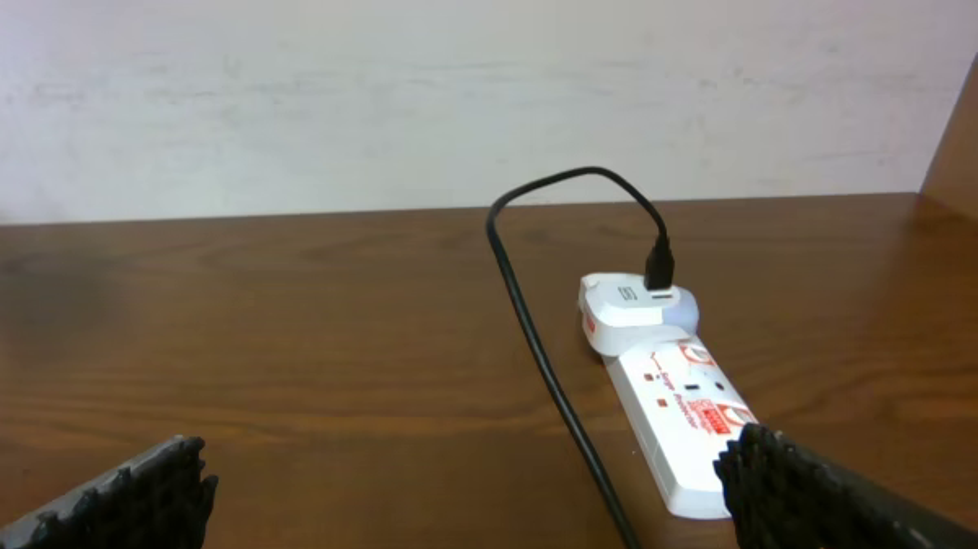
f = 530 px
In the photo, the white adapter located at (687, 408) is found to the right of the gripper.
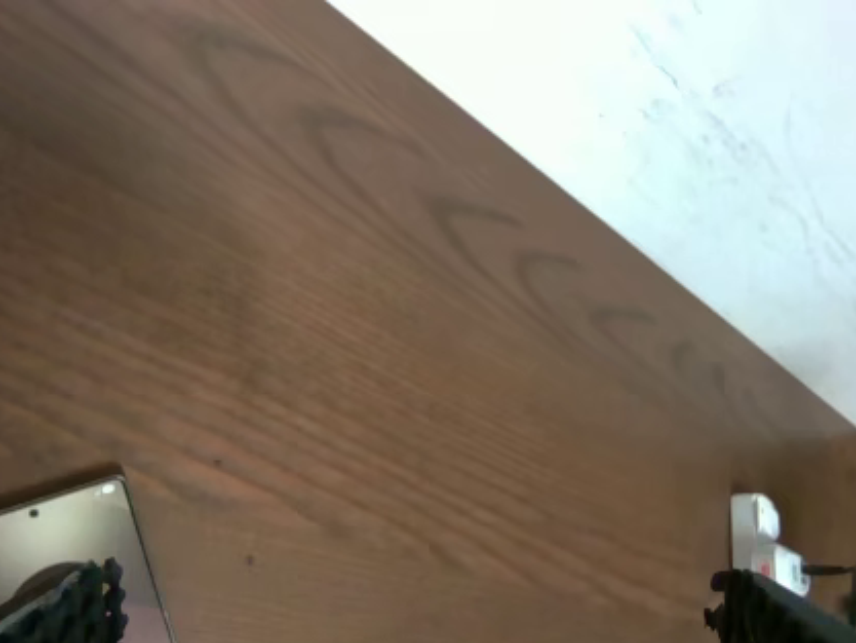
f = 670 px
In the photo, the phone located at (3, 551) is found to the left of the gripper.
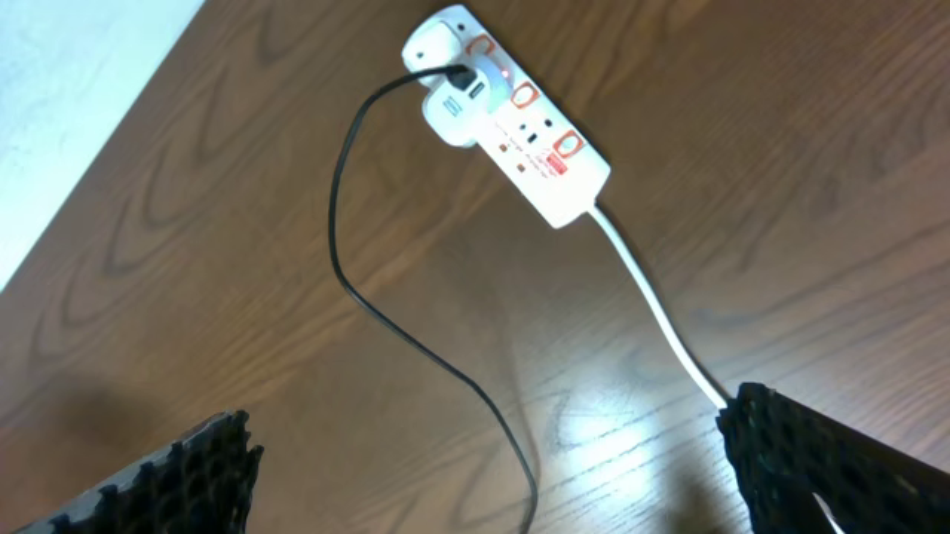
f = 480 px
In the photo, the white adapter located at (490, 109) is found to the right of the gripper.
